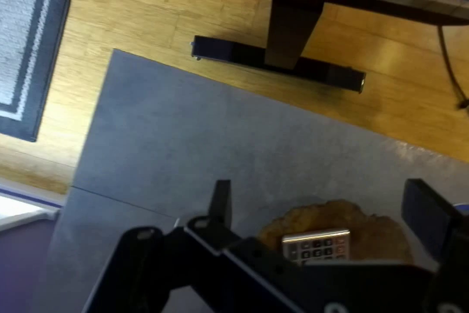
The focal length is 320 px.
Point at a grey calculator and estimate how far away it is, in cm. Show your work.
Location: (323, 244)
Opposite edges: (282, 251), (348, 243)
Size in the image = √((348 - 282)² + (251 - 243)²) = 66 px
True size ≈ 10.4 cm
Distance from the camera = focal length · true size / size in the image = 320 · 10.4 / 66 = 50.4 cm
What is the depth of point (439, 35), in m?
1.223
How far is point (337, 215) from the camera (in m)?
0.470
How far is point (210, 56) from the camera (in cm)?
112.4
